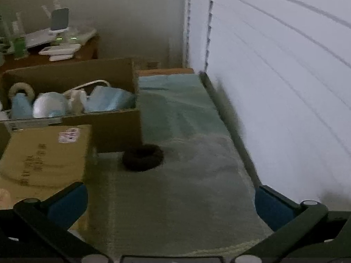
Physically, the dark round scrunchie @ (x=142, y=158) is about 1.9 inches in length.
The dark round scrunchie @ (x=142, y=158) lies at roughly 11.3 inches from the camera.
